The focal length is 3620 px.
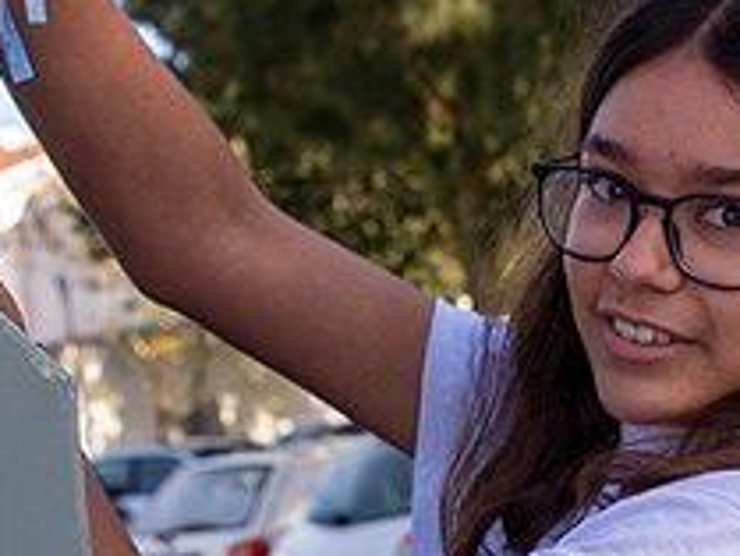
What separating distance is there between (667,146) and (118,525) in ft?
1.66

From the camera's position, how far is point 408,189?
68.2ft

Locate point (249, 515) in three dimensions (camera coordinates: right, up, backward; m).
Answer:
(-0.75, -1.48, -22.68)

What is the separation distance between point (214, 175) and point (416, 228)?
70.3 ft

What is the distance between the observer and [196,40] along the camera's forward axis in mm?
18917

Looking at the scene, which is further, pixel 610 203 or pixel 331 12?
pixel 331 12

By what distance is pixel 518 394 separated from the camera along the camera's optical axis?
7.48 feet

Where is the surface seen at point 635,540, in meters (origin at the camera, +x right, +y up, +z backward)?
(0.14, -0.14, -1.90)

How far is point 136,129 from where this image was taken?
2267 mm

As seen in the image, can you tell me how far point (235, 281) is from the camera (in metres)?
2.36

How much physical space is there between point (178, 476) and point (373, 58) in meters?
6.00

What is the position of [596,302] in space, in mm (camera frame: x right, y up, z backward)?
(132, -14, -2105)

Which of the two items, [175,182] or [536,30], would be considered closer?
[175,182]

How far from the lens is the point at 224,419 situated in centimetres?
7659

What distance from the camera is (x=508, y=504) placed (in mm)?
2220

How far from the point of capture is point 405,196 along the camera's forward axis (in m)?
21.5

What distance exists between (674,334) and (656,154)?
0.34ft

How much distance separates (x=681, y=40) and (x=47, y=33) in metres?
0.38

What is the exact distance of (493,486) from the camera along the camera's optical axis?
2236 millimetres

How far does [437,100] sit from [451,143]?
37 cm

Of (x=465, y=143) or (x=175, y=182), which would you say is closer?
(x=175, y=182)
